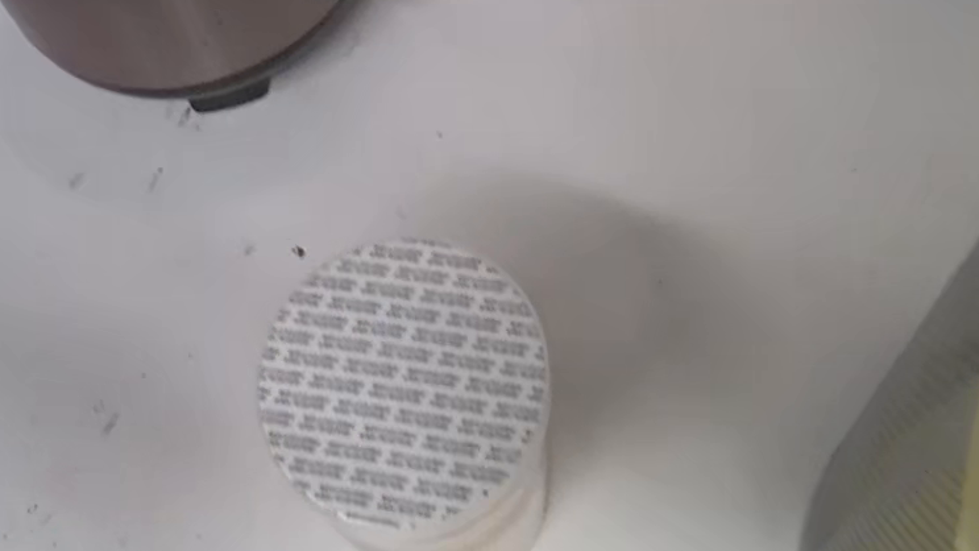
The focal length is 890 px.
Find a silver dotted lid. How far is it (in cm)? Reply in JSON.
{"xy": [399, 385], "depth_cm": 24.9}
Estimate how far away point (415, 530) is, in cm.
23.7
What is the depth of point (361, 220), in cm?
41.2
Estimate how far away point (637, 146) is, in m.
0.413
